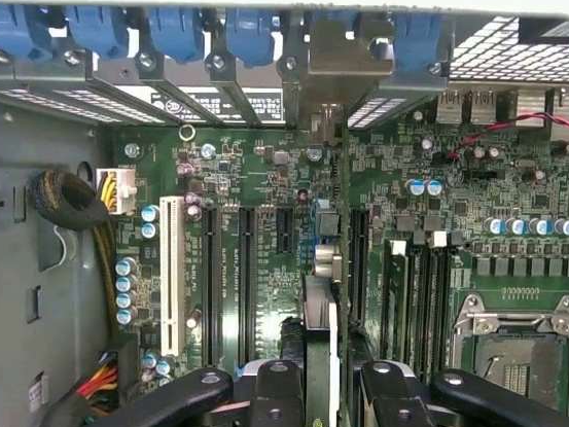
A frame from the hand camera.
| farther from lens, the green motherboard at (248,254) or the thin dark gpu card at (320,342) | green motherboard |
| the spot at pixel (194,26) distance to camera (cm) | 10.1 |
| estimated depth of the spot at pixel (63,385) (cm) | 19.5 |
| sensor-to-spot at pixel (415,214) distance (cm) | 22.4 |
